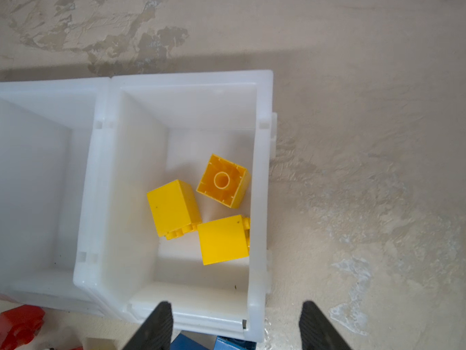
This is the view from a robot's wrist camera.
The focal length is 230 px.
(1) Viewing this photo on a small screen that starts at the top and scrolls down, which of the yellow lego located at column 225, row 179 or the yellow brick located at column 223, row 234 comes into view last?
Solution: the yellow brick
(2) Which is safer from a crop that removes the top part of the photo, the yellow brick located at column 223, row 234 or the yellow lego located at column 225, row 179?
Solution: the yellow brick
